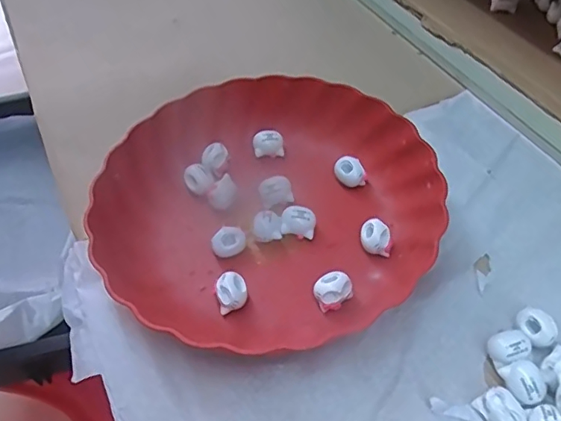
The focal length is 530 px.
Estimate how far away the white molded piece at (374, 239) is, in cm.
38.4
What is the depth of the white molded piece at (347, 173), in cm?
43.0
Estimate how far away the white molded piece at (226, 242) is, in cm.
38.9
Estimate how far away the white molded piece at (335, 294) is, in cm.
36.0
